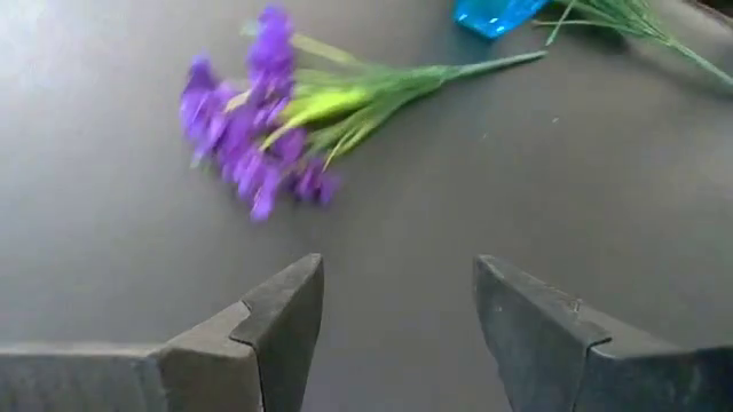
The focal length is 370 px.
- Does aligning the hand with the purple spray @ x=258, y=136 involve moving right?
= no
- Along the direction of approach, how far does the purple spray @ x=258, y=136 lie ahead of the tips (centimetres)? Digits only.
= 13.4
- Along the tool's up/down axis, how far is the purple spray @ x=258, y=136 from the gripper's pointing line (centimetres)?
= up 1.9
